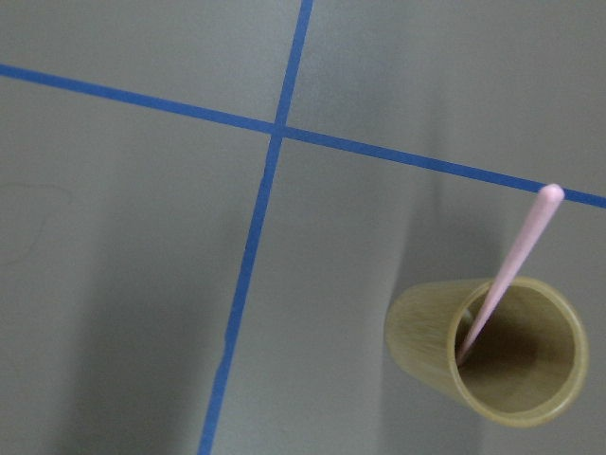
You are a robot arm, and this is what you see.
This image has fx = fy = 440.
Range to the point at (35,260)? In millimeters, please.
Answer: 351 mm.
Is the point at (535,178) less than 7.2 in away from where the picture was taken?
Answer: No.
